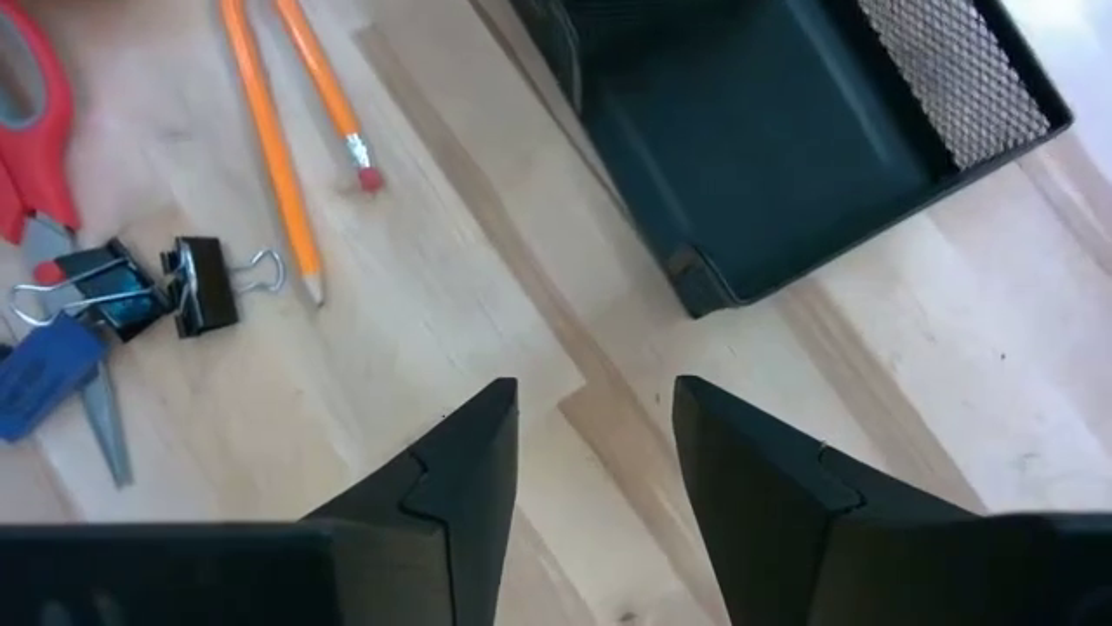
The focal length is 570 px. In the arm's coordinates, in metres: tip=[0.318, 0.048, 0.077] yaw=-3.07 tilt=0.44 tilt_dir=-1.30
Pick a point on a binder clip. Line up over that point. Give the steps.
Binder clip: pixel (202, 293)
Going straight down, the gripper lands at: (607, 381)
Gap right in the picture ≈ -0.139 m
Gap up in the picture ≈ 0.030 m
Picture right, in the arm's axes = (cos(yaw), sin(yaw)) = (cos(-3.07), sin(-3.07)) = (-0.997, -0.072)
Picture up, in the arm's axes = (-sin(yaw), cos(yaw)) = (0.072, -0.997)
Move = gap right × picture right + gap up × picture up = -0.139 × (-0.997, -0.072) + 0.030 × (0.072, -0.997) = (0.141, -0.020) m
Target = tip + move = (0.318, 0.048) + (0.141, -0.020) = (0.459, 0.028) m
Length of the move = √(0.141² + (-0.020)²) = 0.142 m
Already lined up (within 0.02 m)? 0.142 ≥ 0.02, so no
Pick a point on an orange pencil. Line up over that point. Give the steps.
Orange pencil: pixel (275, 153)
Going straight down, the gripper lands at: (607, 381)
Gap right in the picture ≈ -0.120 m
Gap up in the picture ≈ 0.082 m
Picture right, in the arm's axes = (cos(yaw), sin(yaw)) = (cos(-3.07), sin(-3.07)) = (-0.997, -0.072)
Picture up, in the arm's axes = (-sin(yaw), cos(yaw)) = (0.072, -0.997)
Move = gap right × picture right + gap up × picture up = -0.120 × (-0.997, -0.072) + 0.082 × (0.072, -0.997) = (0.126, -0.073) m
Target = tip + move = (0.318, 0.048) + (0.126, -0.073) = (0.444, -0.025) m
Length of the move = √(0.126² + (-0.073)²) = 0.146 m
Already lined up (within 0.02 m)? 0.146 ≥ 0.02, so no
